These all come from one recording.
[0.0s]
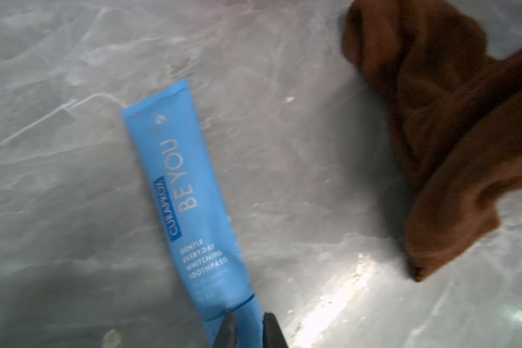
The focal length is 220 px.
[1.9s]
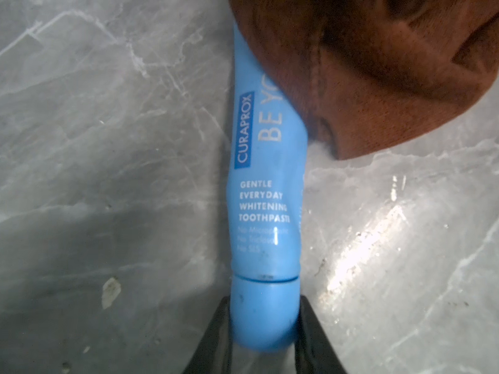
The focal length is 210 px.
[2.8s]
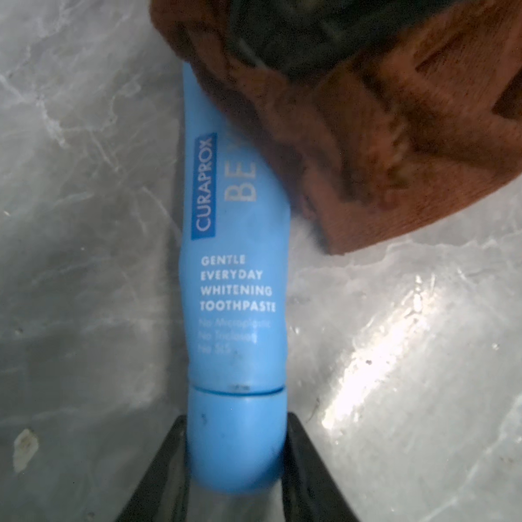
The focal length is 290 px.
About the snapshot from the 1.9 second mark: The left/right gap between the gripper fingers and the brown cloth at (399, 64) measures 5.4cm to the right.
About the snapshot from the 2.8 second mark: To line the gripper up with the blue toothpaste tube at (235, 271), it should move 0.2cm to the left and 4.8cm up.
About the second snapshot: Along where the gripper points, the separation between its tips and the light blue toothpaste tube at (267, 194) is 1.2cm.
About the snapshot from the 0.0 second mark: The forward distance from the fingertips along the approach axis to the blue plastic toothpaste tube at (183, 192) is 4.2cm.
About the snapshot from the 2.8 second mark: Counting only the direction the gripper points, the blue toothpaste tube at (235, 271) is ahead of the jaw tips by 1.1cm.
